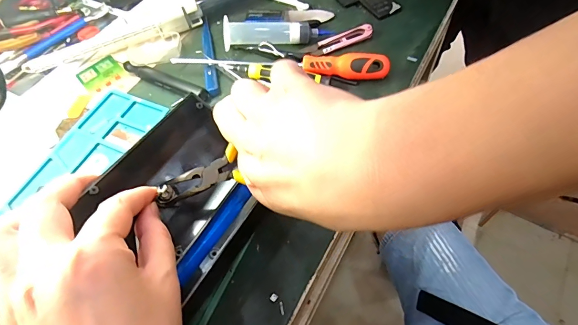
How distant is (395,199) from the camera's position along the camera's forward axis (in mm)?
134

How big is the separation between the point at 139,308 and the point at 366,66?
317mm

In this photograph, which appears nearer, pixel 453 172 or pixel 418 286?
pixel 453 172

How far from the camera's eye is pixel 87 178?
0.22 metres

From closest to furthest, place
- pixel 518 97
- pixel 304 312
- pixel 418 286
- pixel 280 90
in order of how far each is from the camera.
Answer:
pixel 518 97
pixel 280 90
pixel 304 312
pixel 418 286

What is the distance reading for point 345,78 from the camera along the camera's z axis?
1.288 feet

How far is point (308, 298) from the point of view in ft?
1.36

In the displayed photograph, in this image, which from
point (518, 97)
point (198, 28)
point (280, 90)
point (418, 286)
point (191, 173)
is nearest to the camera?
point (518, 97)

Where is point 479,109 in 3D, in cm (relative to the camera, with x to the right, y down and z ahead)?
(6.8, -1.9, 12.1)

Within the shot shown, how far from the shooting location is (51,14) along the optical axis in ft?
1.54

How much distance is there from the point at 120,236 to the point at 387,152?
0.14 metres

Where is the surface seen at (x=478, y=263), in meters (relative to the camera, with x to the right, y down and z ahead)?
(0.301, 0.160, 0.541)

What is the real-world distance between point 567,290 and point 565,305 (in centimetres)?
4.2

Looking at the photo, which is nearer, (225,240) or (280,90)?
(280,90)

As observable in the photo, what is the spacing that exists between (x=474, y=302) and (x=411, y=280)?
9.1 centimetres

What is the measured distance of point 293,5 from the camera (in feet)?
1.57

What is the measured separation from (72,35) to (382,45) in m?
0.43

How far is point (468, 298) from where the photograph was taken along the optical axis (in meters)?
0.49

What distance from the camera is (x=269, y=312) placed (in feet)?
0.90

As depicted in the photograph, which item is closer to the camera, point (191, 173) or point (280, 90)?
point (280, 90)

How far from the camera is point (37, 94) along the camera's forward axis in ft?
1.40

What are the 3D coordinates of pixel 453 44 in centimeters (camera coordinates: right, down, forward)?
(34.0, -24.4, 70.5)

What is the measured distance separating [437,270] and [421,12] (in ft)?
1.24
